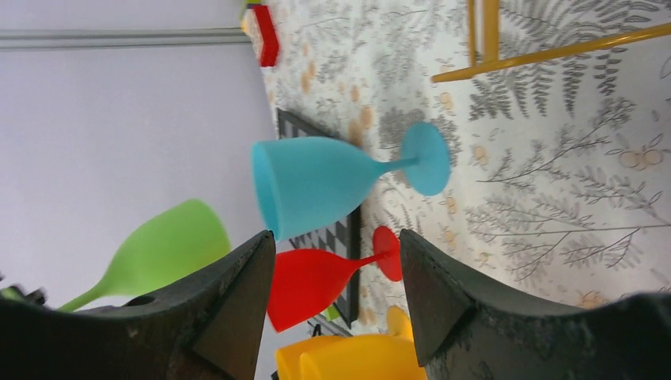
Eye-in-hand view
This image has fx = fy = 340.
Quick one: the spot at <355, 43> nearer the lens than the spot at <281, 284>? No
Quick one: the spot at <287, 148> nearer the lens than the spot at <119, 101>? Yes
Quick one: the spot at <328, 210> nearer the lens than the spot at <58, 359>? No
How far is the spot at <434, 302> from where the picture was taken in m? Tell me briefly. Roughly 0.095 metres.
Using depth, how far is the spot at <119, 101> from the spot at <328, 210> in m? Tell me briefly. Looks like 0.738 metres.
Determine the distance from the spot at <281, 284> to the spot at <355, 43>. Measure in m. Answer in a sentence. That's roughly 0.299 metres.
